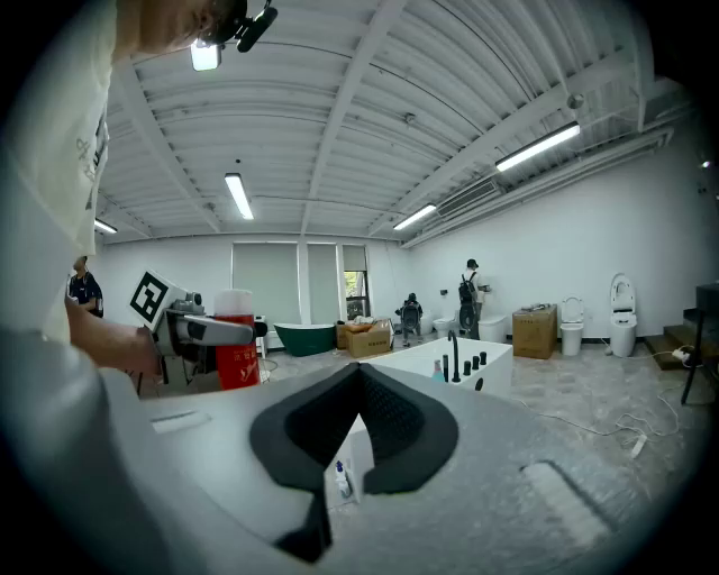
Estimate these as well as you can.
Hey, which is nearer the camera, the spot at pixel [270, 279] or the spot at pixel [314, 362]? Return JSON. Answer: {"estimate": "spot at pixel [314, 362]"}
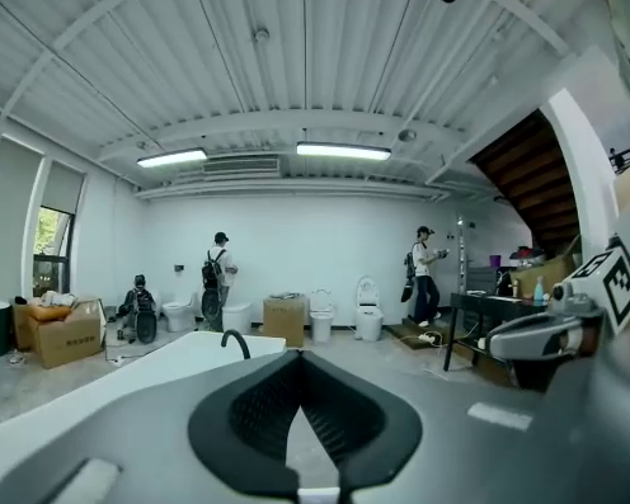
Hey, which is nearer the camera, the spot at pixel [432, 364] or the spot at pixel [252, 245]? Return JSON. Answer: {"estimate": "spot at pixel [432, 364]"}
